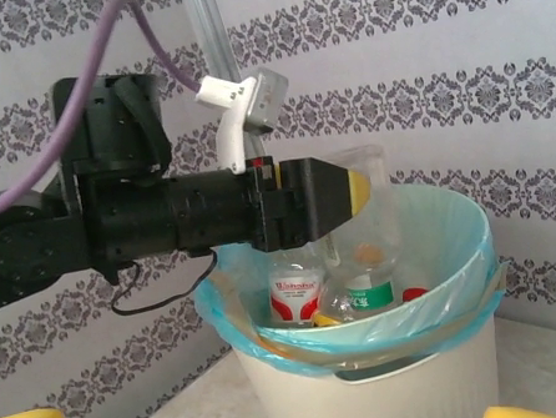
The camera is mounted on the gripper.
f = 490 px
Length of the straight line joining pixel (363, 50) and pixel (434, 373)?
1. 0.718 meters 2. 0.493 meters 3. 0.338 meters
2. 0.493 meters

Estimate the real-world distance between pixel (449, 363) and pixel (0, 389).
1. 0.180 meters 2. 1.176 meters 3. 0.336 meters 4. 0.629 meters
4. 0.629 meters

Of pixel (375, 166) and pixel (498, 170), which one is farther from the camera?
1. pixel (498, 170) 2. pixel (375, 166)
1. pixel (498, 170)

